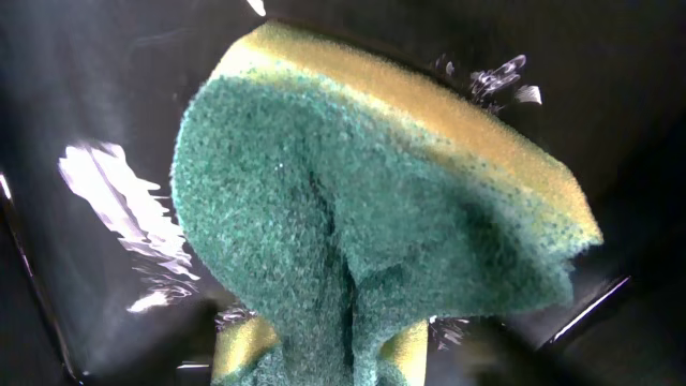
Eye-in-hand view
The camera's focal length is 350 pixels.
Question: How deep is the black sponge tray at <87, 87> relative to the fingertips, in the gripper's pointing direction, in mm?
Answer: 11 mm

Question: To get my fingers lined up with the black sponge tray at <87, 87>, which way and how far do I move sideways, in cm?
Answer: Left by 5.8 cm

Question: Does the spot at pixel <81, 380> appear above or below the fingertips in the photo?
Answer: Below

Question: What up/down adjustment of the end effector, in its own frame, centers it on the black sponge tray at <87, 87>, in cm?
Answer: Up by 5.9 cm

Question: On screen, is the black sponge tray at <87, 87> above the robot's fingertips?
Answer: Yes

